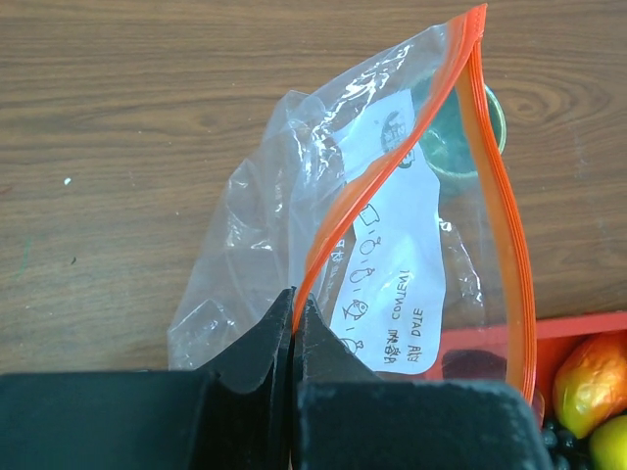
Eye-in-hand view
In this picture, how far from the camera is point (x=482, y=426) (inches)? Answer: About 1.2 in
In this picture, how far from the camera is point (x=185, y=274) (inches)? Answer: About 12.3 in
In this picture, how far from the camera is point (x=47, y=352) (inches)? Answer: About 11.1 in
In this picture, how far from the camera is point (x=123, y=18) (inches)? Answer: About 13.1 in
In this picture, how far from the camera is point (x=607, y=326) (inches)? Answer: About 12.2 in
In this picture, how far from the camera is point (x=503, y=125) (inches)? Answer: About 11.9 in
